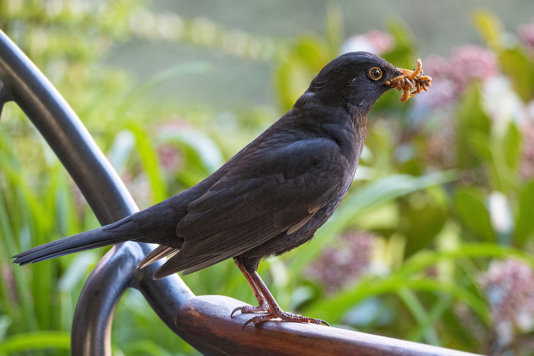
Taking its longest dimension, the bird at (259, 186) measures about 0.250 m.
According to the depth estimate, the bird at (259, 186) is 0.426 m from the camera.
